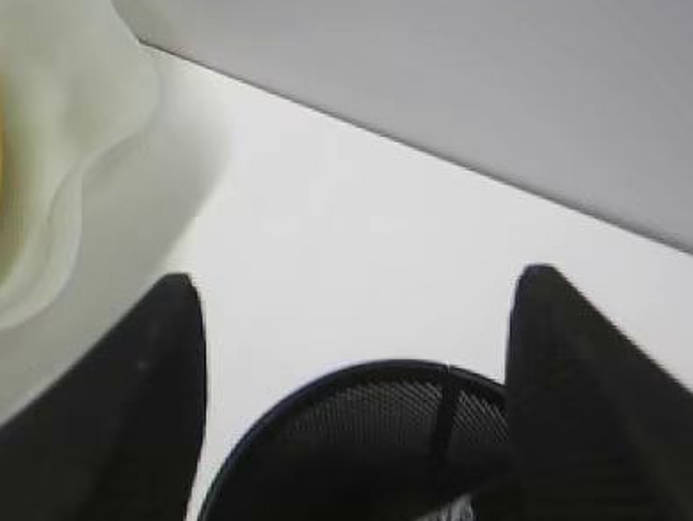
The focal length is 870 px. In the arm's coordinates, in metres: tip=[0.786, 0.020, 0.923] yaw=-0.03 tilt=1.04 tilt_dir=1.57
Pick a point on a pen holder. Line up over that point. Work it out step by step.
Pen holder: at (368, 491)
Spot straight below the gripper: (373, 482)
Offset right in the image ≈ -0.001 m
Offset up in the image ≈ -0.001 m
Image right, in the arm's axes = (cos(yaw), sin(yaw)) = (cos(-0.03), sin(-0.03)) = (1.000, -0.030)
Image up, in the arm's axes = (-sin(yaw), cos(yaw)) = (0.030, 1.000)
Move = offset right · image right + offset up · image up = -0.001 · (1.000, -0.030) + (-0.001) · (0.030, 1.000) = (-0.001, -0.001) m
New position = tip + move = (0.786, 0.020) + (-0.001, -0.001) = (0.785, 0.019) m
Length of the move = √((-0.001)² + (-0.001)²) = 0.001 m
Lined up already (within 0.02 m)? 0.001 < 0.02, so yes
